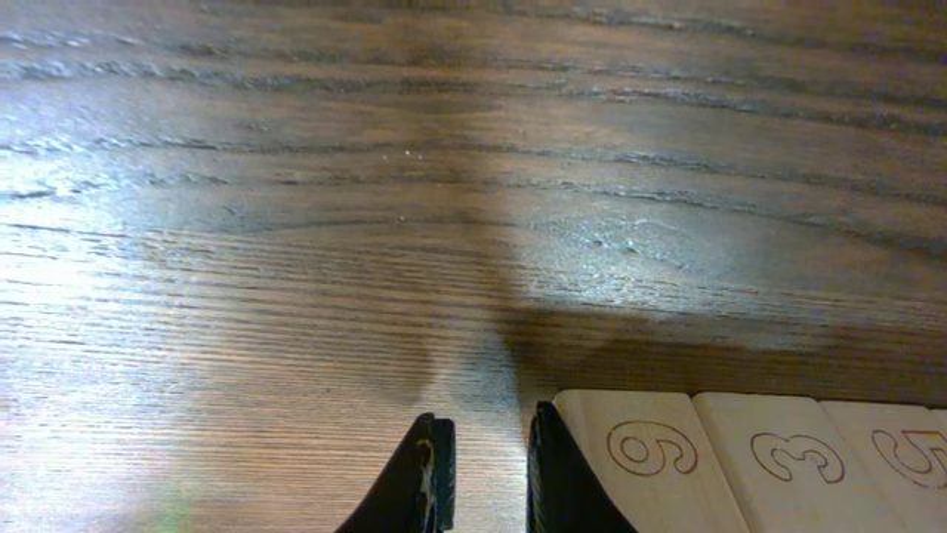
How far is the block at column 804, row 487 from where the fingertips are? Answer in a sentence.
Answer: The distance from the fingertips to the block at column 804, row 487 is 63 millimeters.
